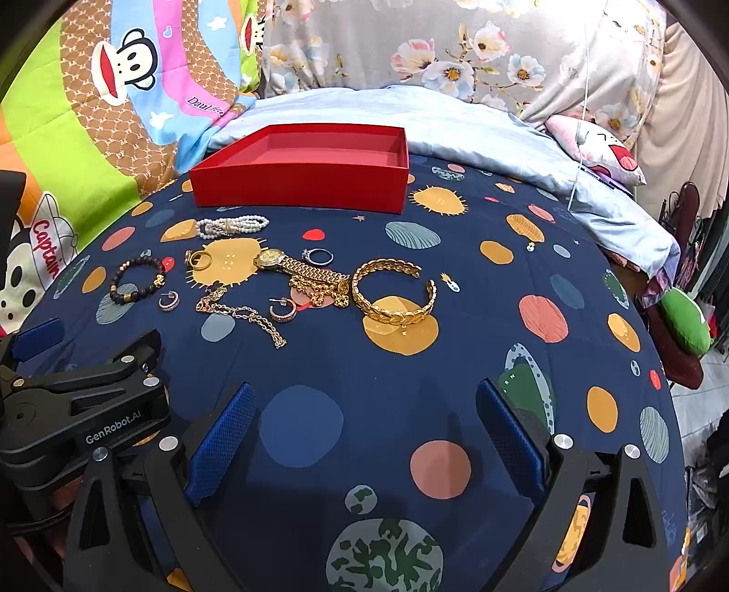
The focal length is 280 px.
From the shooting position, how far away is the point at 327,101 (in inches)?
30.23

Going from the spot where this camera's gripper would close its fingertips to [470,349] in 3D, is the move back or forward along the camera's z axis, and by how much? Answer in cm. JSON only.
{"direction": "forward", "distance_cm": 3.4}

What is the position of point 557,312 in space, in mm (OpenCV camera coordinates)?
(155, 5, 191)

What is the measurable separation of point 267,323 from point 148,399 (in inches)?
3.70

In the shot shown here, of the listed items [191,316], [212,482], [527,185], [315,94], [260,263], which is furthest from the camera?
[315,94]

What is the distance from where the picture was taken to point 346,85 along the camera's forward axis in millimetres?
943

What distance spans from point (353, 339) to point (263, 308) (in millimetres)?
64

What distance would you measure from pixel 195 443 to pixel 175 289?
0.163m

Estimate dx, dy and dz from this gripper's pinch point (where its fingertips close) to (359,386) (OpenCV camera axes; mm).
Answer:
(-4, 5, 14)

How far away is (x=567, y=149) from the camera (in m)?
0.725

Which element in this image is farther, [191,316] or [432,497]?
[191,316]

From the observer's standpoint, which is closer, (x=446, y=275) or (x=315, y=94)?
(x=446, y=275)

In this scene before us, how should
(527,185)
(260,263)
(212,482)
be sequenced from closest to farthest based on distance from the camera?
(212,482) → (260,263) → (527,185)

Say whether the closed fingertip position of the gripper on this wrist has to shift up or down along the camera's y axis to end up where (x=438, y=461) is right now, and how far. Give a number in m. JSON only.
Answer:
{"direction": "down", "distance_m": 0.037}

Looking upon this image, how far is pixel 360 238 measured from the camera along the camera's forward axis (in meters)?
0.236

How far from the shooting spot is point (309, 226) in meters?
0.246

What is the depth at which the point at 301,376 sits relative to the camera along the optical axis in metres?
0.145

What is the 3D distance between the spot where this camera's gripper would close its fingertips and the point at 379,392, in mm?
16

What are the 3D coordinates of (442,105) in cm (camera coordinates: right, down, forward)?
(29.3, -77.0, 84.9)

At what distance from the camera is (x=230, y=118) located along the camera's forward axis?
0.497 meters

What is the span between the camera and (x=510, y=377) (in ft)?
0.489

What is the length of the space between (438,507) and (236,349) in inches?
5.42

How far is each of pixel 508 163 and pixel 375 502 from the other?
1.728 ft

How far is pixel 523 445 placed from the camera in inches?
2.75

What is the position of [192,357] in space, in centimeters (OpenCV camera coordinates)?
(-10.4, 3.1, 14.5)

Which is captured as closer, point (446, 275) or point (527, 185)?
point (446, 275)

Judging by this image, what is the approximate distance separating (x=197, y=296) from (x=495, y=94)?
4.265 feet
